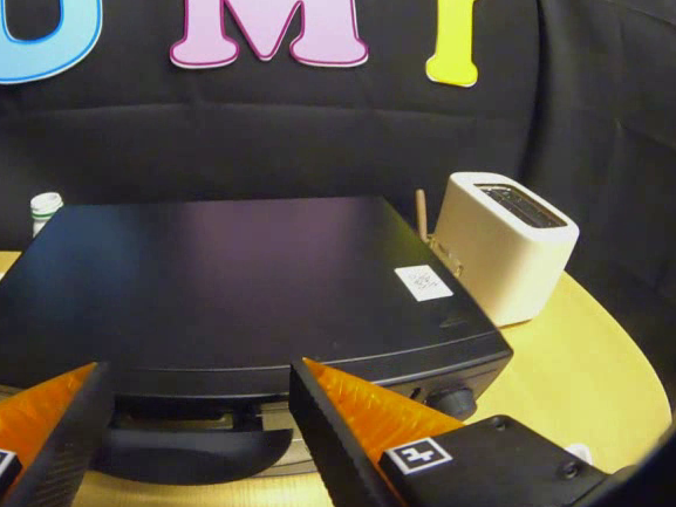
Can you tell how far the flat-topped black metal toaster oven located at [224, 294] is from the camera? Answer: approximately 224 mm
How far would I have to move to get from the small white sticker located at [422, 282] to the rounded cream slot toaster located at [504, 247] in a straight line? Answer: approximately 267 mm
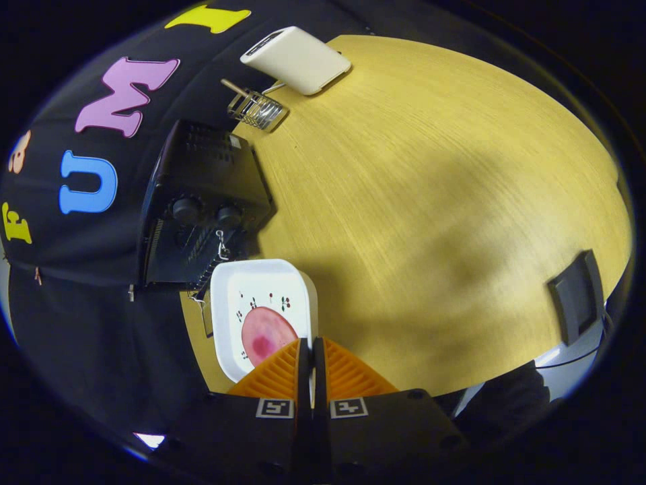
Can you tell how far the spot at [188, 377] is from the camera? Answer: approximately 627 mm
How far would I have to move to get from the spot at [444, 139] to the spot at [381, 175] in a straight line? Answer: approximately 93 mm
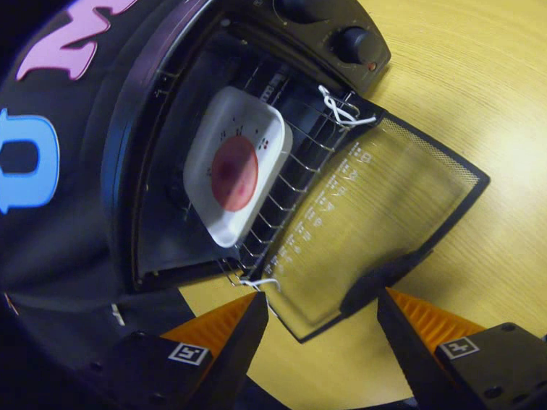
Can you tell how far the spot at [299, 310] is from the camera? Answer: approximately 291 mm
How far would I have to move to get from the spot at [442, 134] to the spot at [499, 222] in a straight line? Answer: approximately 108 mm
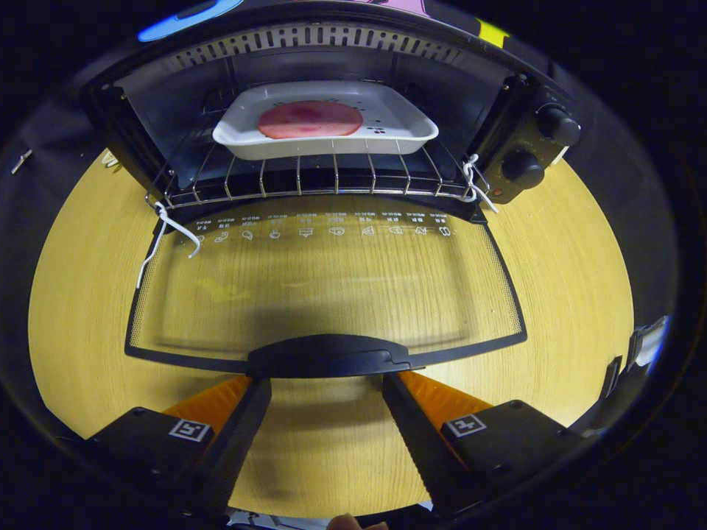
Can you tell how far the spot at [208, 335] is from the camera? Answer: approximately 151 mm
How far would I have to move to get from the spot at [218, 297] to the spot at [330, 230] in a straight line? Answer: approximately 108 mm
